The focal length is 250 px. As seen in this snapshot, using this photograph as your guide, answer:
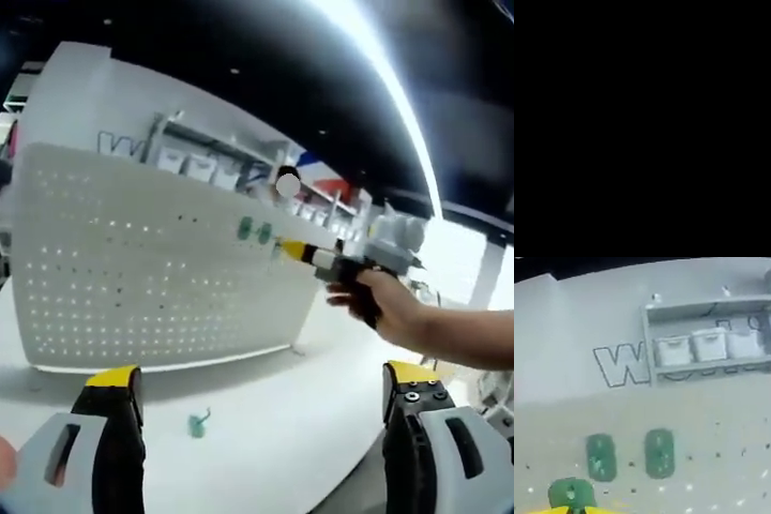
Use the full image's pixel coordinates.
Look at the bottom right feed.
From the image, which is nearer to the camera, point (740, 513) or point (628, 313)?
point (740, 513)

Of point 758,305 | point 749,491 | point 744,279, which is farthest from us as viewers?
point 744,279

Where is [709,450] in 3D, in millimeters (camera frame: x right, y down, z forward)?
(62, 55, 207)

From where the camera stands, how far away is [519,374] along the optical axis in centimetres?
252.5

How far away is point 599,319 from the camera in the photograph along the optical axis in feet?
8.890

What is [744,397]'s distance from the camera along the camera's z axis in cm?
20.7

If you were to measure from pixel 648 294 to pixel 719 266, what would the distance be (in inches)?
38.20

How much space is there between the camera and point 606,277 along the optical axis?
8.885ft

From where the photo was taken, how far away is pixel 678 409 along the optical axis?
0.208 meters

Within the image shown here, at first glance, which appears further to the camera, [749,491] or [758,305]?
[758,305]

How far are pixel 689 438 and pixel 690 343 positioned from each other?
197.1cm

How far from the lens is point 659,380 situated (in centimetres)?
227.6

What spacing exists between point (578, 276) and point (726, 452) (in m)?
2.998

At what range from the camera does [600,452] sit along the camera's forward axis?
8.21 inches

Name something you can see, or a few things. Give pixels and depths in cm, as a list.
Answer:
- white perforated mounting plate [755, 491]: 20.6 cm

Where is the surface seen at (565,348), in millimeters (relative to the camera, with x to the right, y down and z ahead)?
(-839, -419, 2615)

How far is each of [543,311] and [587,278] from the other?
672 mm

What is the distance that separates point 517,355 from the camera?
2.532m
